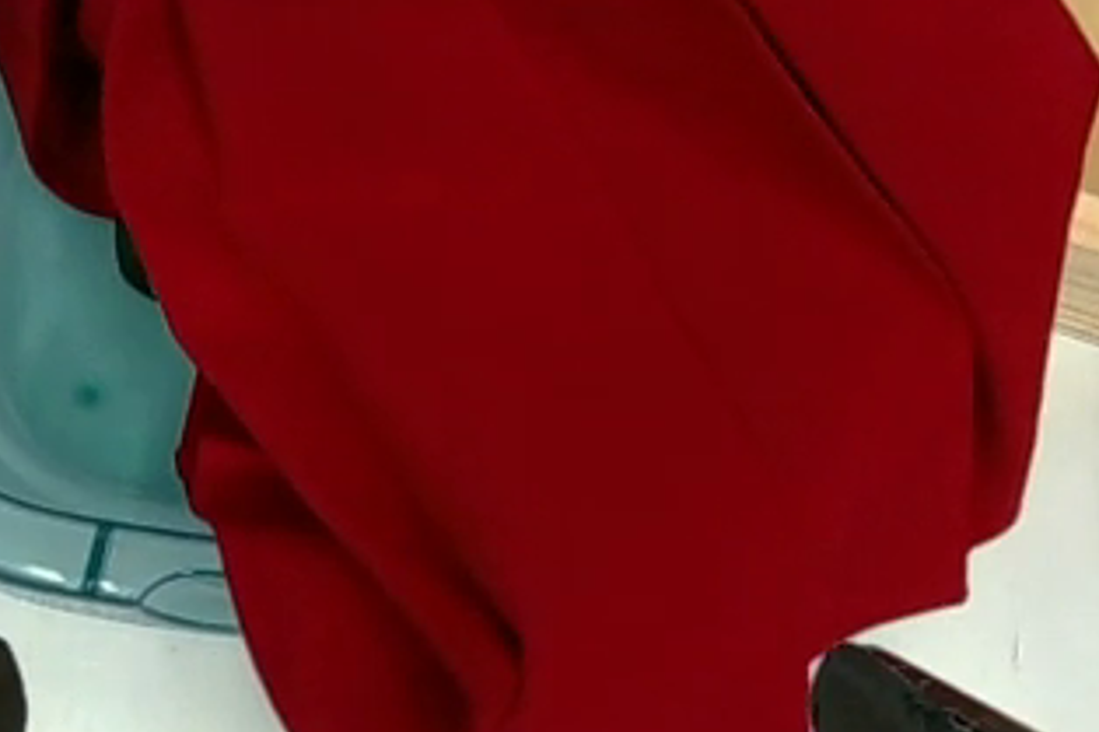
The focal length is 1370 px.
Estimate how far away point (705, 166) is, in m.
0.292
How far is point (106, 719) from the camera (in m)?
0.346
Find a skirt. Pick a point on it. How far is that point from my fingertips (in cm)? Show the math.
Where the fingertips would meet: at (428, 673), depth ≈ 14.9 cm
Skirt: at (547, 236), depth ≈ 28.8 cm
Forward = object depth - fingertip depth = 28.8 - 14.9 = 13.9 cm
Right of the fingertips ≈ 2.3 cm
Down from the fingertips ≈ -7.4 cm
Straight-line distance = sqrt(forward^2 + right^2 + down^2) = sqrt(13.9^2 + 2.3^2 + (-7.4)^2) = 15.9 cm
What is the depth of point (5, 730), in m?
0.144
